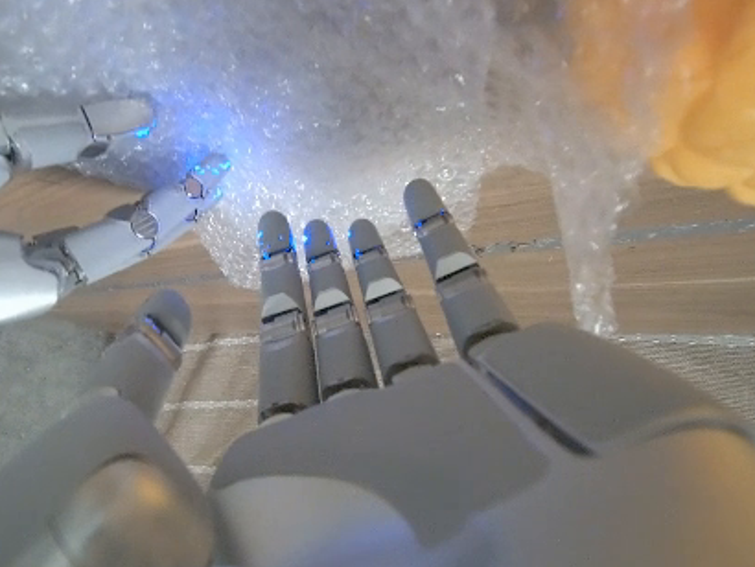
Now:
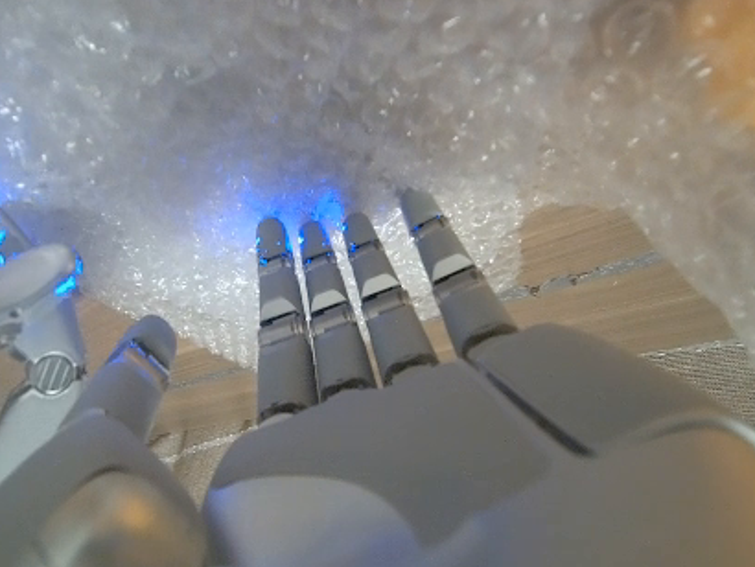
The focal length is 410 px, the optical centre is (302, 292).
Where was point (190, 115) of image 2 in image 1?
[187, 19]
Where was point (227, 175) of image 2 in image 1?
[215, 82]
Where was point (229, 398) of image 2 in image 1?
[199, 306]
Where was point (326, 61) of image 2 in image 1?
out of view
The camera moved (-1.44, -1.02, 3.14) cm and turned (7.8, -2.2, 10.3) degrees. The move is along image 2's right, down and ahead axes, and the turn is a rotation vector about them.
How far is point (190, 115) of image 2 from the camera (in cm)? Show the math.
Match in image 1: (187, 19)
Lens distortion: small, but non-square pixels can throw off triangulation
Depth ~ 13.8 cm
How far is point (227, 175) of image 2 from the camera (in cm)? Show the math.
Match in image 1: (215, 82)
Lens distortion: small, but non-square pixels can throw off triangulation
Depth ~ 16.1 cm
